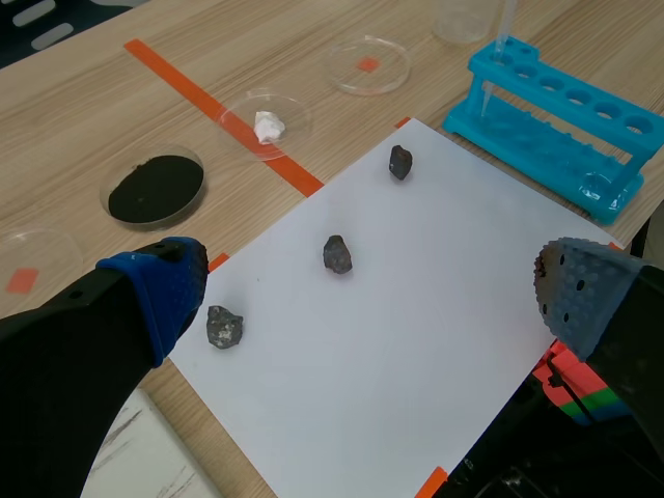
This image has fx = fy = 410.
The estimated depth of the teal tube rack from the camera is 32.8 cm.
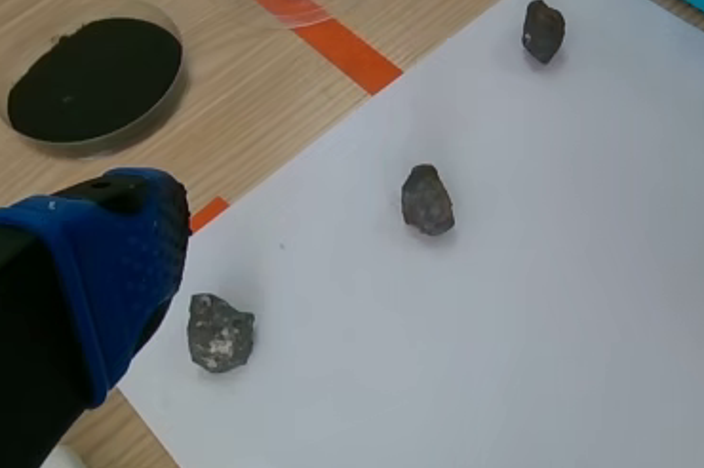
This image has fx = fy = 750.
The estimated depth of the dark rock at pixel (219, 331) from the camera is 26.9 cm.
